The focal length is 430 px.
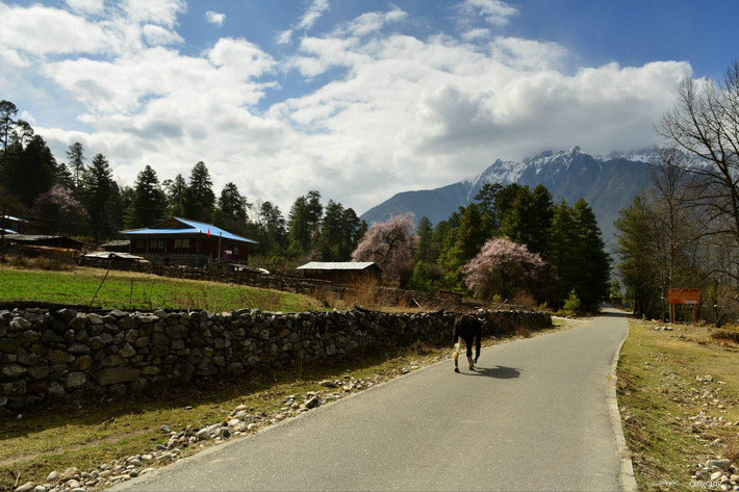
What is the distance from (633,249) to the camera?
5947cm

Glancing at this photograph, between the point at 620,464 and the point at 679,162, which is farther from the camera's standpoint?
the point at 679,162

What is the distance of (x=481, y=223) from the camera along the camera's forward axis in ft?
203

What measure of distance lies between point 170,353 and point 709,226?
94.3 ft

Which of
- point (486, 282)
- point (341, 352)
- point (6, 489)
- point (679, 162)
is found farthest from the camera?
point (486, 282)

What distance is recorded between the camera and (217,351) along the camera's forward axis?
29.8 ft

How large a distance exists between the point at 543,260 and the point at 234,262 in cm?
4280

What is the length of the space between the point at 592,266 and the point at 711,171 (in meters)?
40.7

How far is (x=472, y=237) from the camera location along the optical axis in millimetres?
60844

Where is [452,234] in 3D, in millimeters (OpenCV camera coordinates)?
(14173, -1961, 72875)

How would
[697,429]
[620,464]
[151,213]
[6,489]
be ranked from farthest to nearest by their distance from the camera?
1. [151,213]
2. [697,429]
3. [620,464]
4. [6,489]

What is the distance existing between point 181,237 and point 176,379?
5416 centimetres

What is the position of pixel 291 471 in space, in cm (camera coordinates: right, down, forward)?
(-87, 254, 479)

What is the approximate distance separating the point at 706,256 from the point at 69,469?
168 feet

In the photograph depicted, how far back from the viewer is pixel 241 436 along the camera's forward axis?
235 inches

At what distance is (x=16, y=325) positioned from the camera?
647cm

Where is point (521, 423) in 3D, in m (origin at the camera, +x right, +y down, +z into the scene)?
(2.42, 2.83, 6.77)

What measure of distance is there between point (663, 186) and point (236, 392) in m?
46.2

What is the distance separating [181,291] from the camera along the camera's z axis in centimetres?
1983

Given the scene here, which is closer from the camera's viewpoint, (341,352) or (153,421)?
(153,421)

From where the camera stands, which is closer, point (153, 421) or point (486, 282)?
point (153, 421)

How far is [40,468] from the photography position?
4.95 m

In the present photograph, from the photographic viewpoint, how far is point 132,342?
777 centimetres
